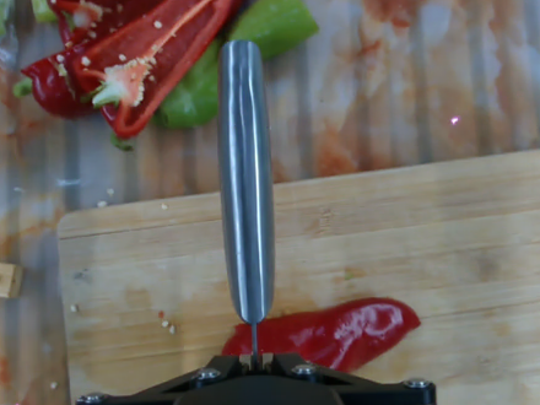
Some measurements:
### How far is point (511, 92) from where the picture was taken?
approximately 0.382 m

### How far is point (298, 242) away from point (322, 30)?
approximately 0.151 m

### Distance between point (325, 319) and point (392, 146) please
approximately 0.127 m

### Need depth of point (325, 319) from the camera.
approximately 0.335 m

### quick q: point (298, 242) under 0.8 m from the cam? True or false?
true

